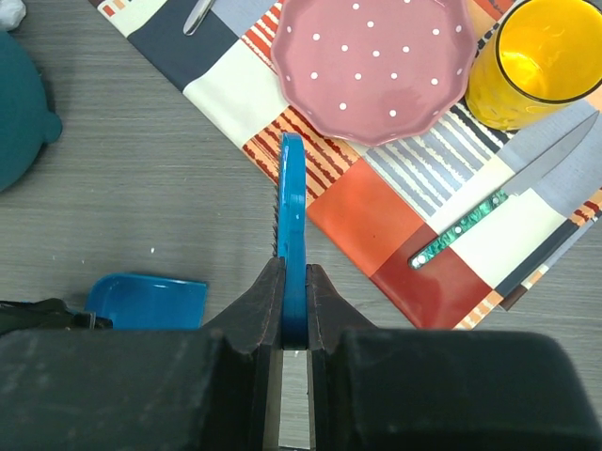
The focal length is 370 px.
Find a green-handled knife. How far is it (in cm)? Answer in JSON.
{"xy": [552, 157], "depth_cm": 35.5}
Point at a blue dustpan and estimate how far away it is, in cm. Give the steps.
Location: (136, 301)
Edge pixels: (87, 301), (204, 301)
Apparent size = 204 - 87 = 117 px
Actual size ≈ 12.0 cm
Distance = focal length × actual size / apparent size = 370 × 12.0 / 117 = 37.9 cm
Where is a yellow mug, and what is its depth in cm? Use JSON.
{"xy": [540, 63], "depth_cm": 34.8}
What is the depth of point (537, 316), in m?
0.355
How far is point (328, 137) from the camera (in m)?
0.375
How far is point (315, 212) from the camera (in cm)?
37.0
